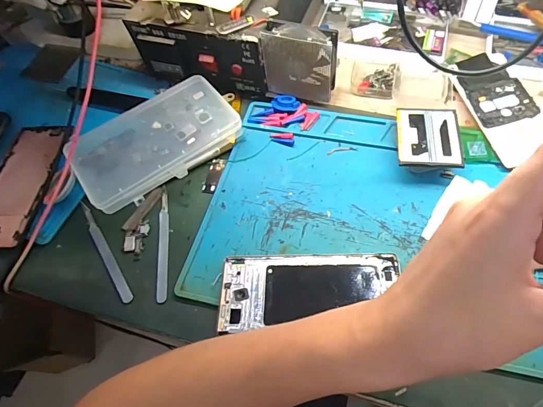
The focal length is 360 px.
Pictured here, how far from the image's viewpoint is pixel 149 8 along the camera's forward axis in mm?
413

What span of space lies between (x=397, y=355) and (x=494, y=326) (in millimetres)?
46

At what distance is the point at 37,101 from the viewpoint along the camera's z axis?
0.489m

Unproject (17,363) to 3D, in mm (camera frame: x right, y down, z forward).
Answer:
(-631, 403, 973)

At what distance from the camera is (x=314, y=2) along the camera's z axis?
52.6cm

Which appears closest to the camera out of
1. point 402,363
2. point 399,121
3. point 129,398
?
point 402,363

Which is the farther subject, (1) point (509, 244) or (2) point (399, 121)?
(2) point (399, 121)

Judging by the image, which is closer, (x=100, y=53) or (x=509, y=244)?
(x=509, y=244)

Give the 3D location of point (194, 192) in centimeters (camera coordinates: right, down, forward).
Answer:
(-8.2, -1.2, 39.8)

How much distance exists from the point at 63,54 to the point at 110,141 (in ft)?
0.712

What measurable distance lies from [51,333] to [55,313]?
72 mm

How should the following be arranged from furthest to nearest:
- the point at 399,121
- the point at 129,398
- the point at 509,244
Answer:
1. the point at 399,121
2. the point at 129,398
3. the point at 509,244

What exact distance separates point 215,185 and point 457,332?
0.962 feet

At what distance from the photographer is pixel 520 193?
0.464 ft

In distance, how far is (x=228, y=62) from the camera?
41.5 centimetres

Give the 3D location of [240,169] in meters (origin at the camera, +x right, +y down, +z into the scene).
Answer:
(-0.033, -0.038, 0.404)

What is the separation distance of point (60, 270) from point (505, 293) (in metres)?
0.387

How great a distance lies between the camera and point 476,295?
0.147 m

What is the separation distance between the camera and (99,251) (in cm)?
36.9

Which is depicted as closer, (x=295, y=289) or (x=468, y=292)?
(x=468, y=292)

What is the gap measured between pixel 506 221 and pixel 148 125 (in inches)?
15.49

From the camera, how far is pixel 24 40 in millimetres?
525

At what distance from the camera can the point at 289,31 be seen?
1.237ft
